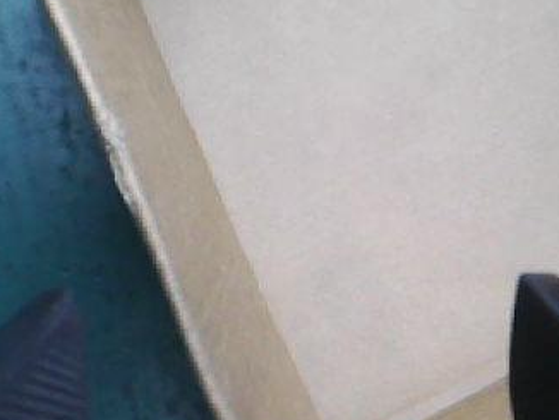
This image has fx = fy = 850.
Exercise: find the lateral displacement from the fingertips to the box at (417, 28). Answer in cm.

4.5 centimetres to the right, approximately.

